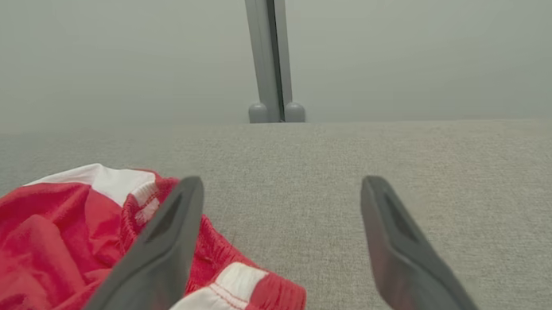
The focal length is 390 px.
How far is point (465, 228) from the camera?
269 millimetres

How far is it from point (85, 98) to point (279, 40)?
0.441m

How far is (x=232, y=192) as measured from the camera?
32.5 cm

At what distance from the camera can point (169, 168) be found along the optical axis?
1.216ft

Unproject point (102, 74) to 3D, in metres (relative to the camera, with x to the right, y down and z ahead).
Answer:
(-0.355, -0.165, 0.792)

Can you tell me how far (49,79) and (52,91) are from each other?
0.029 meters

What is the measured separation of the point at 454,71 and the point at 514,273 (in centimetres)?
52.7

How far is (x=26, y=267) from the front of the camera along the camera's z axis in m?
0.262

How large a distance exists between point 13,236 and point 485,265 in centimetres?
32.5

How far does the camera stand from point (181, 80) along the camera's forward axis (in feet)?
2.544

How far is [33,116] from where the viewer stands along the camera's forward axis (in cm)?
87.7

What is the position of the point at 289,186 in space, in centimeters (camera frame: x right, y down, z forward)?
(1.1, 2.6, 32.7)

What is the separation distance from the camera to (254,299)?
15.3 centimetres

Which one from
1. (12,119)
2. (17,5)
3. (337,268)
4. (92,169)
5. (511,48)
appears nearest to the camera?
(337,268)

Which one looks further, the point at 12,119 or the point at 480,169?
the point at 12,119

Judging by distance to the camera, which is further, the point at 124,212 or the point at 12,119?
the point at 12,119

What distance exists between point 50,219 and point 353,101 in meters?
0.579

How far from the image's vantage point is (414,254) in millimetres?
79

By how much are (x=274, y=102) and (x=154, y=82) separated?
0.806 feet

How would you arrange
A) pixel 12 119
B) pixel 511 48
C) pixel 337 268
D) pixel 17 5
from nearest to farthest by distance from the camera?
pixel 337 268 → pixel 511 48 → pixel 17 5 → pixel 12 119

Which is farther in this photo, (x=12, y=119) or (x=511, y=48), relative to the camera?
(x=12, y=119)

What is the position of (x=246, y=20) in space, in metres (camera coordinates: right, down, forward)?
(-0.052, -0.240, 0.690)

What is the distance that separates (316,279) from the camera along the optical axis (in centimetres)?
24.3
